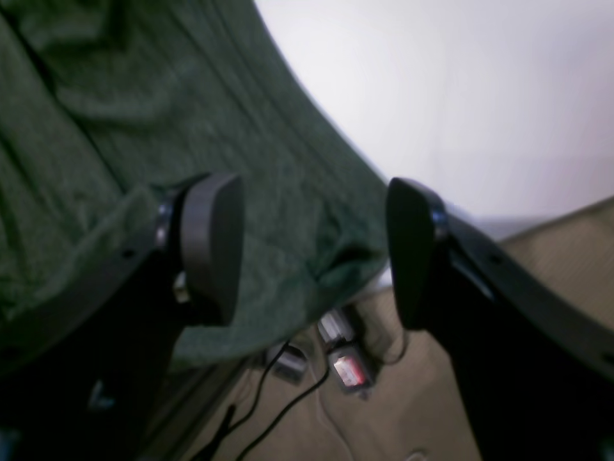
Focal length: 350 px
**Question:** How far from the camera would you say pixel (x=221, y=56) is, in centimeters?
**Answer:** 17.5 cm

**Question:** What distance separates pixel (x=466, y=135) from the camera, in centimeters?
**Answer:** 15.8 cm

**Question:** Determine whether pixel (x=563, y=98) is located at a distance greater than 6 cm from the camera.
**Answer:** yes

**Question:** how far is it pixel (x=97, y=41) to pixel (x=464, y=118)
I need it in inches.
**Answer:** 7.7 in

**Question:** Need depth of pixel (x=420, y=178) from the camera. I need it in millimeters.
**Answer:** 168 mm

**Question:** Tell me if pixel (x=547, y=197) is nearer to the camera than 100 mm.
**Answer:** no

